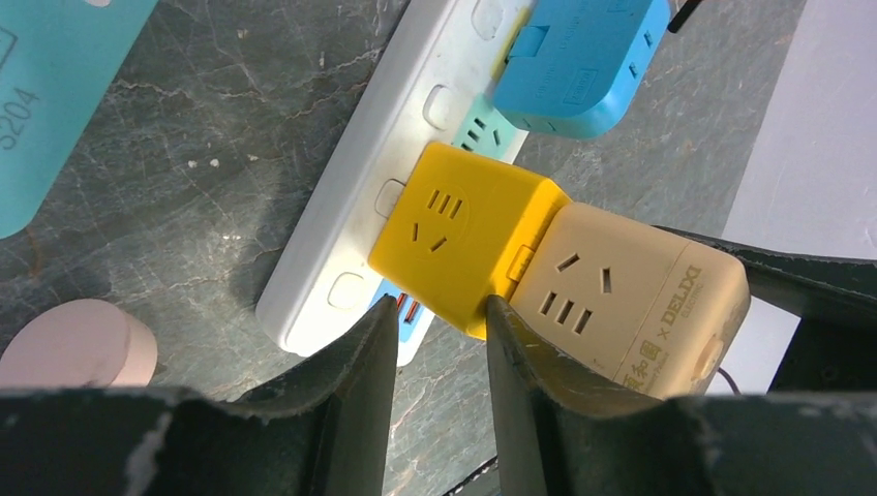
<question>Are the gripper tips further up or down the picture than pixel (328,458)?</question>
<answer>Up</answer>
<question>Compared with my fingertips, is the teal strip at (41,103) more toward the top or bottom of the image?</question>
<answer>Top</answer>
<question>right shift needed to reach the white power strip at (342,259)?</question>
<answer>No</answer>
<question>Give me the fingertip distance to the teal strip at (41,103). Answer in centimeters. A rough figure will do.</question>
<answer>11 centimeters</answer>
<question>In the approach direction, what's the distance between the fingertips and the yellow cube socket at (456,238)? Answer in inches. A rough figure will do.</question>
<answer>1 inch</answer>
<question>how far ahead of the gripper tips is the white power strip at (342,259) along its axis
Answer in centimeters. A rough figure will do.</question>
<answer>3 centimeters</answer>
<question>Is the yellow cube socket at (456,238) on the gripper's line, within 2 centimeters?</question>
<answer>Yes</answer>
